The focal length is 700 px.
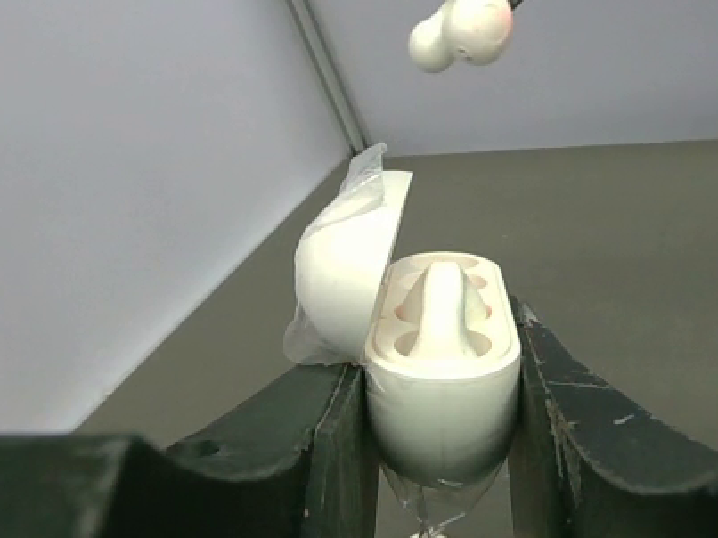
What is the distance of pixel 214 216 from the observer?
2.772 feet

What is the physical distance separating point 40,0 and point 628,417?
2.392ft

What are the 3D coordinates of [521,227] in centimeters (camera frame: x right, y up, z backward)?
(16.1, 4.2, -67.6)

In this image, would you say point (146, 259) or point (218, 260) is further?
point (218, 260)

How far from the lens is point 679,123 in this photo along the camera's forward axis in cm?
74.2

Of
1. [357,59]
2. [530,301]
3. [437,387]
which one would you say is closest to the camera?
[437,387]

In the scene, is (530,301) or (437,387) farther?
(530,301)

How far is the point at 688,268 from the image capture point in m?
0.537

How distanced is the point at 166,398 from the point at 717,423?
1.564ft

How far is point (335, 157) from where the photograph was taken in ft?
3.308

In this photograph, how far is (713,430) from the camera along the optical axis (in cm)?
41.6

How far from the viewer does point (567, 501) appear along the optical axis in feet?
0.202

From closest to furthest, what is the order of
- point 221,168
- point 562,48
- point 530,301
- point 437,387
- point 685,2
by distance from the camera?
point 437,387, point 530,301, point 685,2, point 562,48, point 221,168

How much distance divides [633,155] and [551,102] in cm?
14.9

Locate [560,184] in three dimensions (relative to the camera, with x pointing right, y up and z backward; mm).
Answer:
(212, 89, -713)

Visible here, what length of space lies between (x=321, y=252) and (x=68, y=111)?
675 mm

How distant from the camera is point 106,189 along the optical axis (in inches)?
29.09

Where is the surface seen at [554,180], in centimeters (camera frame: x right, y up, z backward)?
(21.0, 9.4, -72.4)

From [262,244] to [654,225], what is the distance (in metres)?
0.461

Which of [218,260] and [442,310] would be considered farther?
[218,260]

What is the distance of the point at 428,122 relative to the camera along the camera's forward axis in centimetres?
93.7

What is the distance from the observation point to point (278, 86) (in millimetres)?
914

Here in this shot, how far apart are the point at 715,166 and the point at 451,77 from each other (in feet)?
1.179
